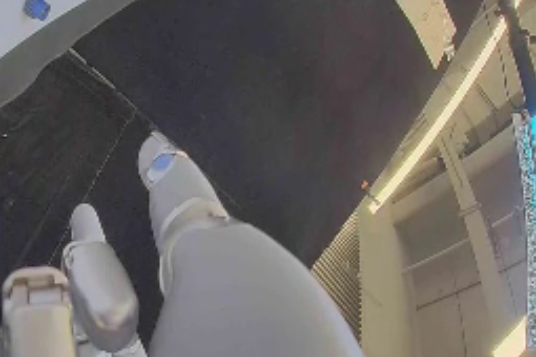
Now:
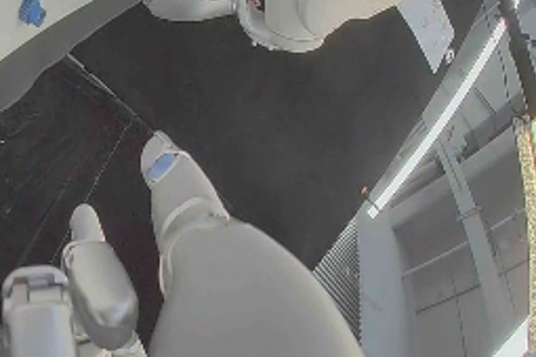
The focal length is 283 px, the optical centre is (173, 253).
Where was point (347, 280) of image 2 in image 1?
[348, 275]
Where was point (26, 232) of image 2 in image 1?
[28, 226]
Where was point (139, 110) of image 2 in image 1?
[141, 104]
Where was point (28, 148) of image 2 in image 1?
[30, 142]
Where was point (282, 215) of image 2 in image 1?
[283, 209]
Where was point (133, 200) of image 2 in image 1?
[135, 196]
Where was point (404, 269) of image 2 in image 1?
[405, 265]
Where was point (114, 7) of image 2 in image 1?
[116, 2]
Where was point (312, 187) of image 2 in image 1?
[312, 182]
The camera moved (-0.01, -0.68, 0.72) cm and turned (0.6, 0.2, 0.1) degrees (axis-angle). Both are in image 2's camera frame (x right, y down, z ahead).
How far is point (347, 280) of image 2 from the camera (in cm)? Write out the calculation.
In image 1: (348, 275)
Lens distortion: too large to triangulate
Depth ≈ 155.4 cm
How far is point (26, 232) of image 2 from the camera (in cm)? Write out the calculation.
In image 1: (28, 226)
Lens distortion: too large to triangulate
Depth ≈ 69.9 cm
